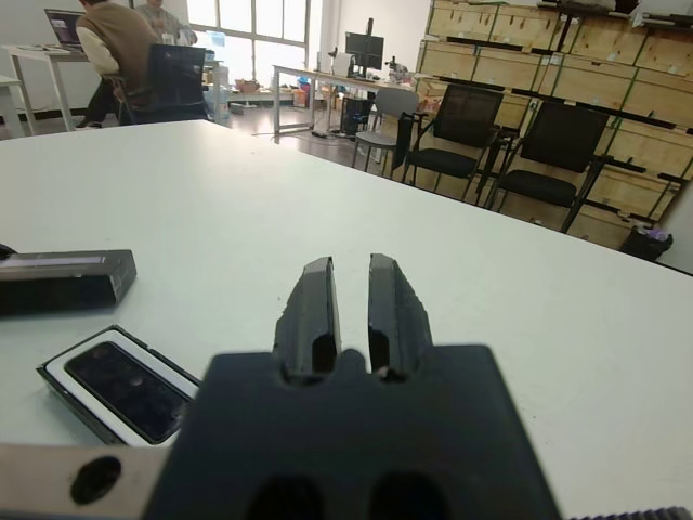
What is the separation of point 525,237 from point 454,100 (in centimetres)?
245.5

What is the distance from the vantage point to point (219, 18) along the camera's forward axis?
3.878 m

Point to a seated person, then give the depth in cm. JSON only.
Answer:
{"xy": [114, 42], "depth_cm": 168.1}

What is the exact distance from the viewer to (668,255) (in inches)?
80.62

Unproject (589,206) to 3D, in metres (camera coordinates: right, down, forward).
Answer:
(1.644, -0.508, 2.270)

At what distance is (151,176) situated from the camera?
1.671 feet

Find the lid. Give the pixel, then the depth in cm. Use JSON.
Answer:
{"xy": [61, 280], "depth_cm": 23.2}

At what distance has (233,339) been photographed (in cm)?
25.0

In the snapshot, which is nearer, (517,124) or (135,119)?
(135,119)

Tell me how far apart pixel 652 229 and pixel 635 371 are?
96.87 inches

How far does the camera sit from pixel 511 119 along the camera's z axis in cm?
254.8

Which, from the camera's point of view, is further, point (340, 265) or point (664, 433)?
point (340, 265)

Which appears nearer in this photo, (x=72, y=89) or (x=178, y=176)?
(x=178, y=176)

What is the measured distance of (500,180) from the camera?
216.1cm

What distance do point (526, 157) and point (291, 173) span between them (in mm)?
2238

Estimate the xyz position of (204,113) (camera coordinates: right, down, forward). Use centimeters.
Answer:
(-108.3, -115.9, 225.4)

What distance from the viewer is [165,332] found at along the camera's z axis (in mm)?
247

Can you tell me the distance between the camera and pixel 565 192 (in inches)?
77.97

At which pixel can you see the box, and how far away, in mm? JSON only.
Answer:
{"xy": [109, 381], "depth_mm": 184}

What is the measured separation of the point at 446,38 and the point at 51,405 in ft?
11.524
